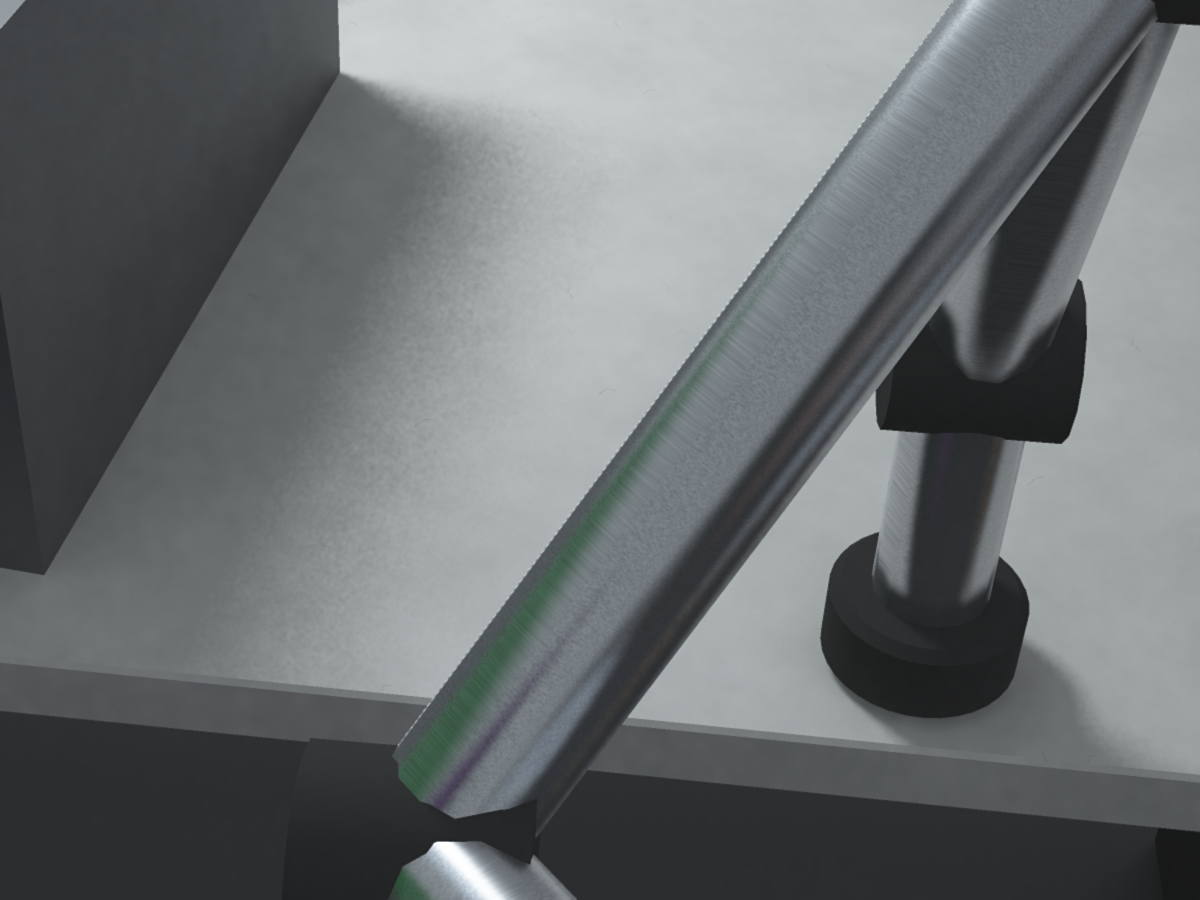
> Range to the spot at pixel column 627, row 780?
177.7 cm
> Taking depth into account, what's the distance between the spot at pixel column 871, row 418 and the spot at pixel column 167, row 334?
30.5 cm
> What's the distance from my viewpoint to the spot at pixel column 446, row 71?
113.8 cm
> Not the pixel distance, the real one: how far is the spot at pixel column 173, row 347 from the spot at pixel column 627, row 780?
92.3 cm
